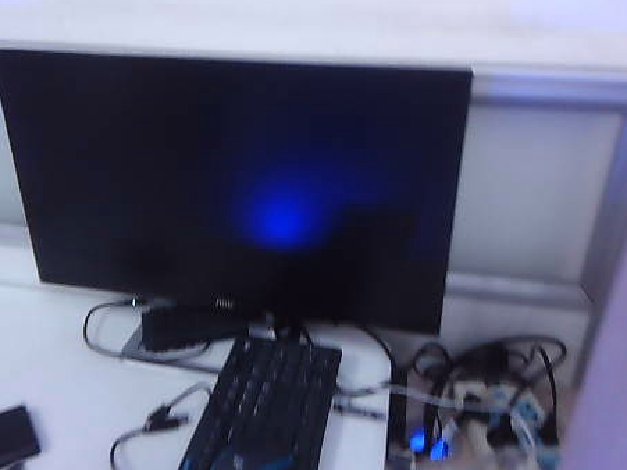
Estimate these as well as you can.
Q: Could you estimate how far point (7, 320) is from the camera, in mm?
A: 913 millimeters
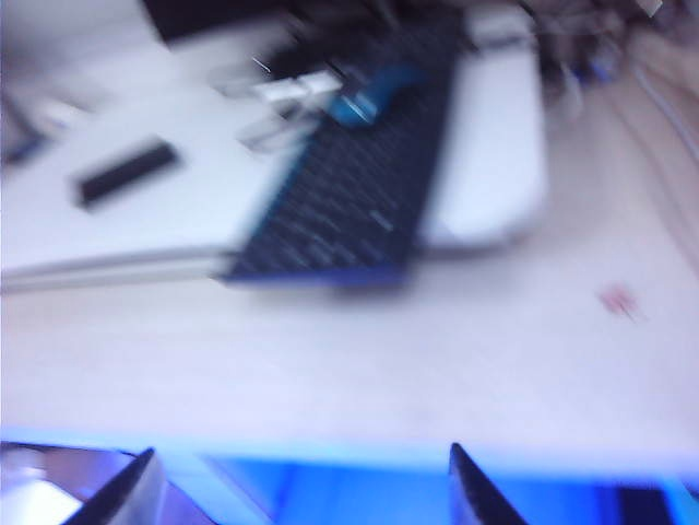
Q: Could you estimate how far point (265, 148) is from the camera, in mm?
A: 538 millimeters
